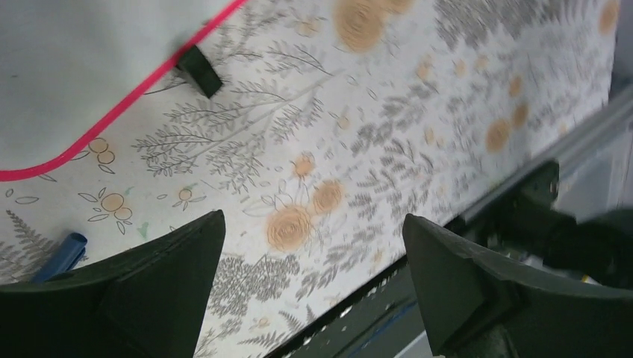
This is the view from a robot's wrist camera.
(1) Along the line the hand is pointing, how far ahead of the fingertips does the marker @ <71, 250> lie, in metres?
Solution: 0.010 m
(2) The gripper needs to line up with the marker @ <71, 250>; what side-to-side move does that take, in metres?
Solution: left: 0.146 m
